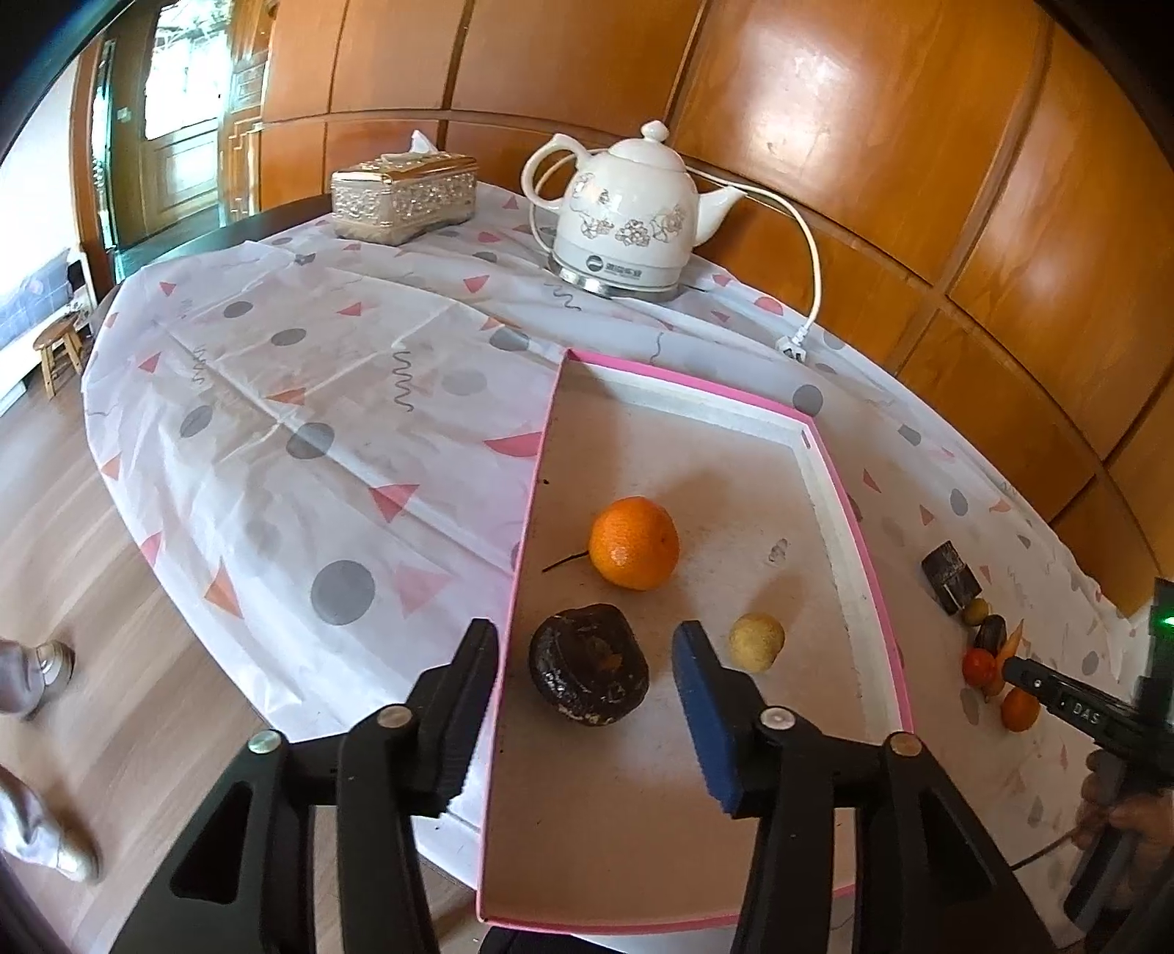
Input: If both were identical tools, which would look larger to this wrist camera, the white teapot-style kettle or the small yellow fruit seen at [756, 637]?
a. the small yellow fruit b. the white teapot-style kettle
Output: a
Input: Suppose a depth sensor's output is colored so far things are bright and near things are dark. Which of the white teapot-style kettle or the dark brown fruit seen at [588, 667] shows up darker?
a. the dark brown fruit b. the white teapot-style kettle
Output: a
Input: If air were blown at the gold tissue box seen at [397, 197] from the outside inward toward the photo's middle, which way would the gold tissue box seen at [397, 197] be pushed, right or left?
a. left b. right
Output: b
